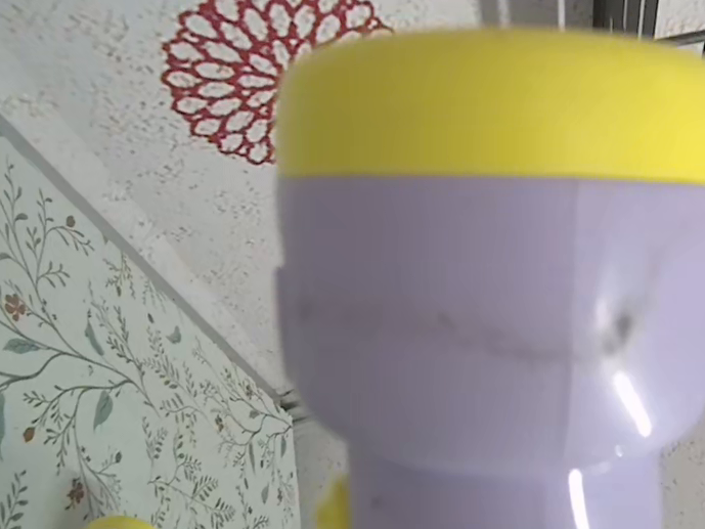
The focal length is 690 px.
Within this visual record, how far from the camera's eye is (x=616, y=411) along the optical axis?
58 mm

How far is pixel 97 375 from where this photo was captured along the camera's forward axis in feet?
1.57

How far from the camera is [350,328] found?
6.3cm

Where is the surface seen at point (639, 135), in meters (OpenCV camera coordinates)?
(0.025, -0.011, 0.057)

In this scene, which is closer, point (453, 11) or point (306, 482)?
point (453, 11)

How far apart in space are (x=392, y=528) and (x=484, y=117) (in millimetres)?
37

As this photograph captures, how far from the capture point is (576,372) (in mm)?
57

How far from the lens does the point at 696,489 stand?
0.71 m

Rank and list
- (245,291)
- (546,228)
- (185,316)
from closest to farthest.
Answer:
(546,228)
(185,316)
(245,291)

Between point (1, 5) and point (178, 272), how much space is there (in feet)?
0.80

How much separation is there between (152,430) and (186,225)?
0.545ft

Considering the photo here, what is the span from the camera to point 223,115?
0.53 meters

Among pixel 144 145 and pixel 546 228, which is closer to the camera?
pixel 546 228

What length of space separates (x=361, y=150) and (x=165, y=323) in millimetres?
544

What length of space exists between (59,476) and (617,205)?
42.1 centimetres

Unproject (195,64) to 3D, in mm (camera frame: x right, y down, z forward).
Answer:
(-97, -123, 491)

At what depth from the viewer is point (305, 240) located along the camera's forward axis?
2.63 inches

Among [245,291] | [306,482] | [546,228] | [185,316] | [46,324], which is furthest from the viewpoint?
[306,482]

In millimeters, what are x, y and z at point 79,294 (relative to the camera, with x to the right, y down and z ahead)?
(-165, 18, 484)

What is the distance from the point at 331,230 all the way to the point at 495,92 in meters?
0.02

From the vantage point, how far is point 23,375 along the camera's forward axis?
0.41 meters

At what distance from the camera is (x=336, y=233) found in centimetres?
6.4

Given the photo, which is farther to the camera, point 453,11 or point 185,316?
point 185,316
